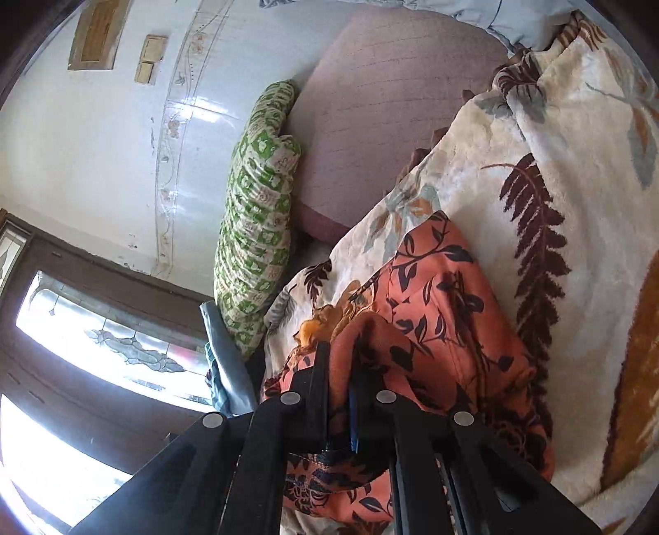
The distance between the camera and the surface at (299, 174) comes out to 43.7 centimeters.
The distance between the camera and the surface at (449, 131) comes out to 25.9 centimeters.
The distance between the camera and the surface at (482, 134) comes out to 21.1 centimeters.
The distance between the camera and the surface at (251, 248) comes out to 48.4 centimeters.
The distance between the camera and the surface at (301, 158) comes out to 41.6 centimeters.
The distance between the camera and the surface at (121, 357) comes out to 87.2 centimeters.
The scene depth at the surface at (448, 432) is 6.0 centimeters.
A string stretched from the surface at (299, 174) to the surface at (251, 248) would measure 17.3 centimeters.
